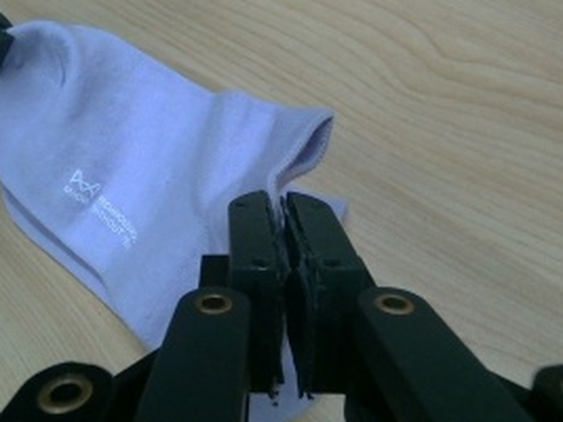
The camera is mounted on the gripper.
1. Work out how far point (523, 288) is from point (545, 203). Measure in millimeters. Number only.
36
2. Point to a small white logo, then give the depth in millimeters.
(81, 182), 173mm
